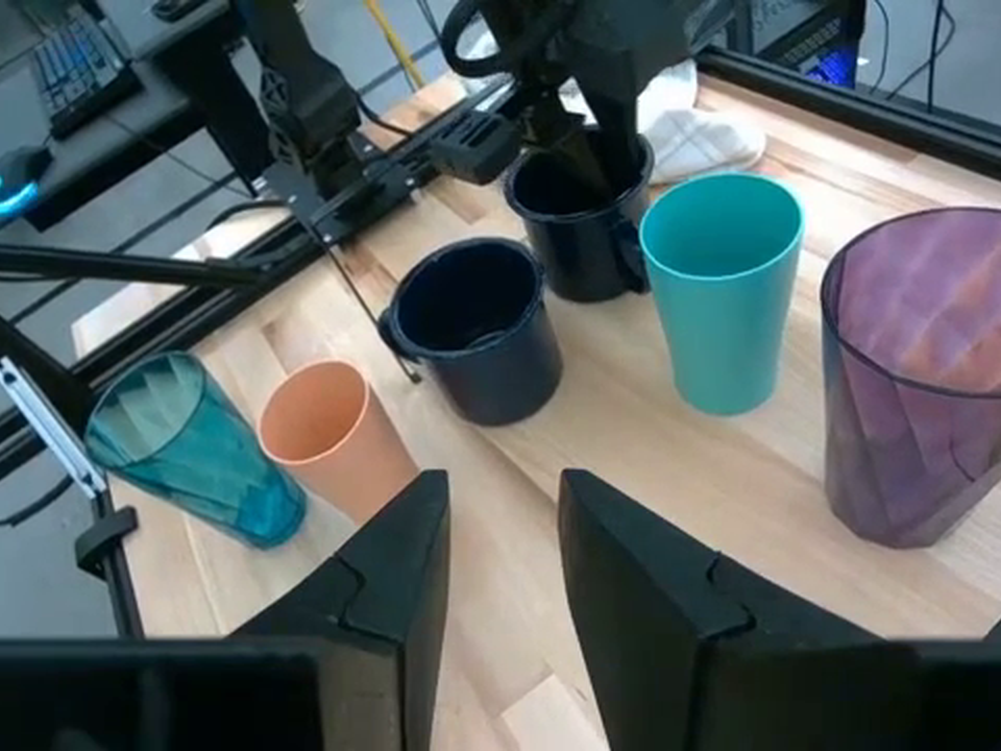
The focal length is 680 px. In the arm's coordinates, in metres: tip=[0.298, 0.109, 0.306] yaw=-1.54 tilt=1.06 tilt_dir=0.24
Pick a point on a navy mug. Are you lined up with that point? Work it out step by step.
Navy mug: at (574, 220)
Spot straight below the gripper: below the picture
Error right in the picture: about 0.002 m
Error up in the picture: about 0.303 m
Picture right, in the arm's axes = (cos(yaw), sin(yaw)) = (cos(-1.54), sin(-1.54)) = (0.031, -1.000)
Picture up, in the arm's axes = (-sin(yaw), cos(yaw)) = (1.000, 0.031)
Move = error right * picture right + error up * picture up = 0.002 * (0.031, -1.000) + 0.303 * (1.000, 0.031) = (0.303, 0.007) m
Target = tip + move = (0.298, 0.109) + (0.303, 0.007) = (0.601, 0.116) m
Length of the move = sqrt(0.303^2 + 0.007^2) = 0.303 m
Lined up (within 0.02 m)? 0.303 >= 0.02, so no
